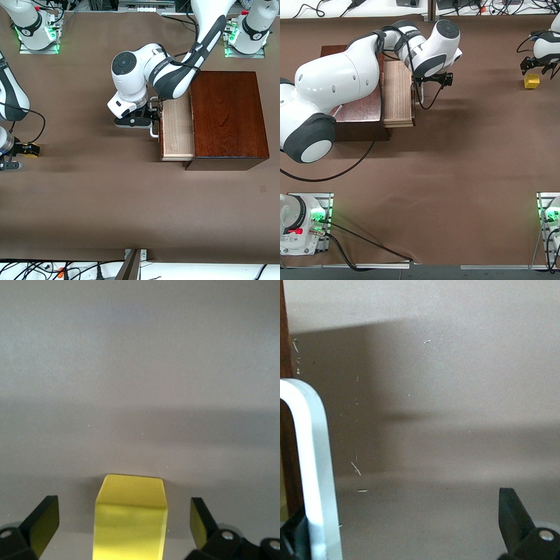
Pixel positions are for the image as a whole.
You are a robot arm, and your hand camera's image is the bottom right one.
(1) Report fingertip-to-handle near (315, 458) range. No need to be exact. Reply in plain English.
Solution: The distance from the fingertips to the handle near (315, 458) is 7 cm.
